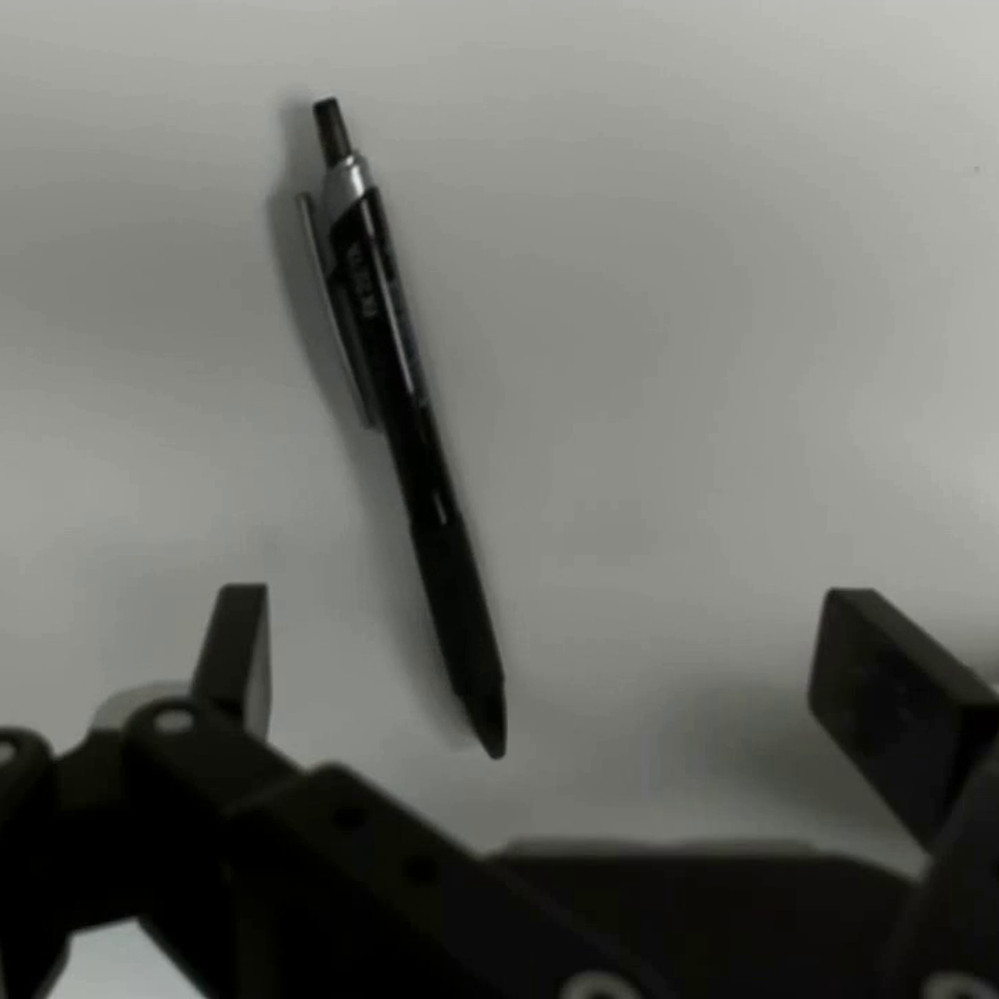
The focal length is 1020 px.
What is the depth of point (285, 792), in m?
0.095
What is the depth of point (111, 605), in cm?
22.2
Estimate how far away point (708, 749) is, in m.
0.234
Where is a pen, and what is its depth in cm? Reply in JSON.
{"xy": [421, 458], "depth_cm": 20.2}
